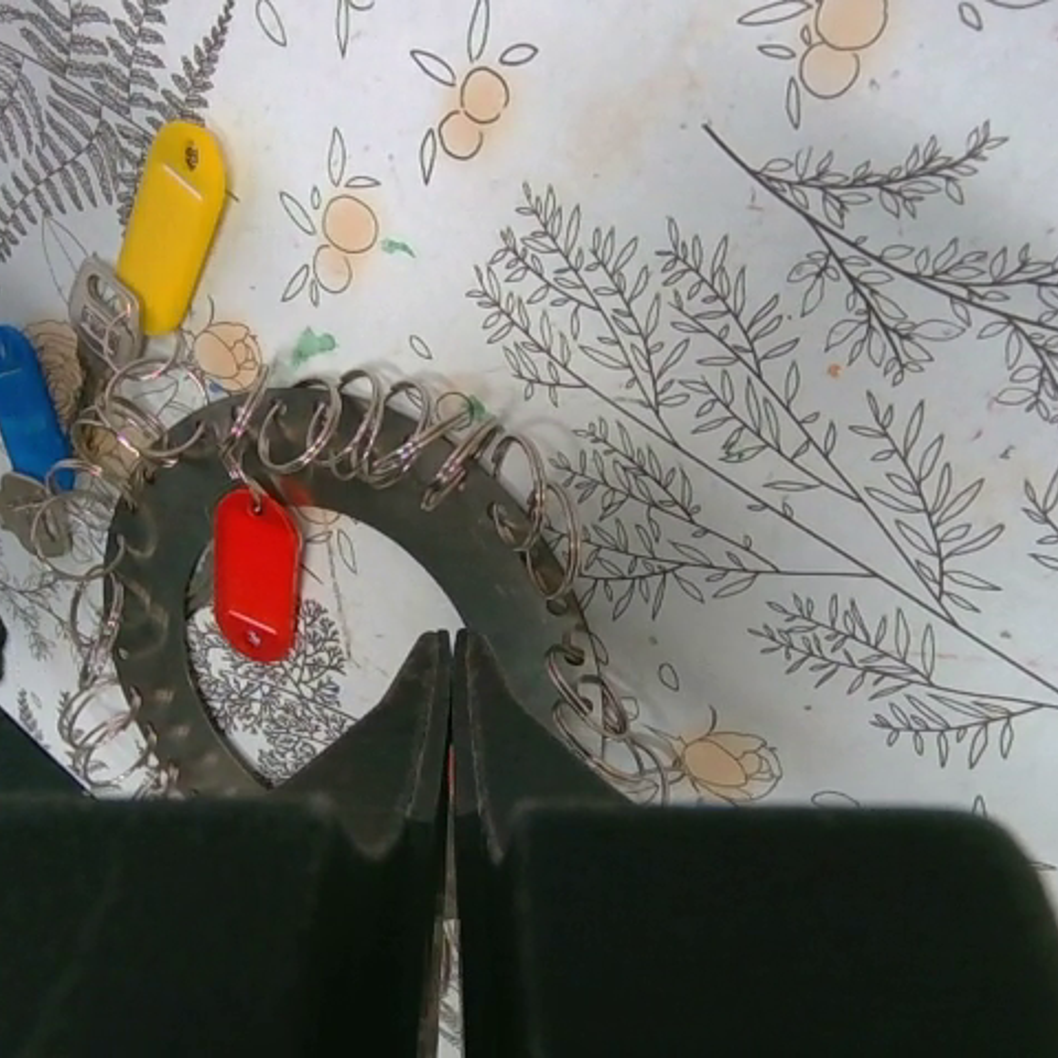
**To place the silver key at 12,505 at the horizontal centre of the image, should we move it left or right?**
right

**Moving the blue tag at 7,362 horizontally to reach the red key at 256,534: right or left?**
right

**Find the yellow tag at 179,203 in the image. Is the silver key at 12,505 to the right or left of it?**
left

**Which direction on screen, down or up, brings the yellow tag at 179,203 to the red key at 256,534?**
down

